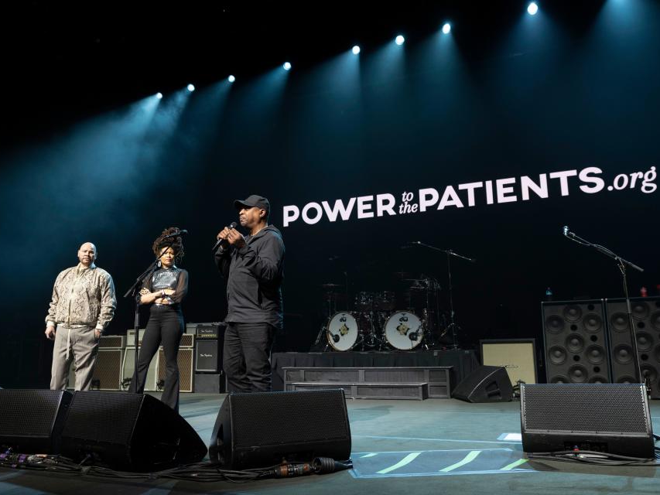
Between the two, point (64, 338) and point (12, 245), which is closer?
point (64, 338)

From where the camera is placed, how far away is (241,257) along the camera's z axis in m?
3.02

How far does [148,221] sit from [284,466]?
7.57 metres

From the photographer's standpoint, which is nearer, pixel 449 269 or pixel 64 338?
pixel 64 338

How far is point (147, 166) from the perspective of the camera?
938 cm

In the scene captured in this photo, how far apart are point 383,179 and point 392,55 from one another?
2063 millimetres

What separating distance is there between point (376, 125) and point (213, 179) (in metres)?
2.96

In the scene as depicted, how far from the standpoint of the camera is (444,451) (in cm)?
303

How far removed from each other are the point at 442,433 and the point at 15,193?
7916 millimetres

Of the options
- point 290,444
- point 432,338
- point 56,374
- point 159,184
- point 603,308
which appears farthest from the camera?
point 159,184

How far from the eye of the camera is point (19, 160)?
28.0 feet

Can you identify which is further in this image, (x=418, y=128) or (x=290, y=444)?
(x=418, y=128)

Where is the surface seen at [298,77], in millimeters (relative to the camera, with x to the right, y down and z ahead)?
(-550, -2947, 9162)

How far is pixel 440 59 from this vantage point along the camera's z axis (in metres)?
8.17

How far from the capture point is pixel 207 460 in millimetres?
2823

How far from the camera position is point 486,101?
7.75 meters

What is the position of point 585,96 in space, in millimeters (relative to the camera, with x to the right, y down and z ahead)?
(3496, -2072, 7193)

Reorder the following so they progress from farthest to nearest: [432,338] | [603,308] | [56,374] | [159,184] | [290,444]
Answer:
1. [159,184]
2. [432,338]
3. [603,308]
4. [56,374]
5. [290,444]

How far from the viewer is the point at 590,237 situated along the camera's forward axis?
6.96 metres

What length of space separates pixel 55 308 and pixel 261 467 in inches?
96.3

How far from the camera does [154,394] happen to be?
24.8ft

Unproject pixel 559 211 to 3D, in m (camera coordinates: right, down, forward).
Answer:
(3.12, -0.49, 7.16)

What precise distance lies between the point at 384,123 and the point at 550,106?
2438 mm
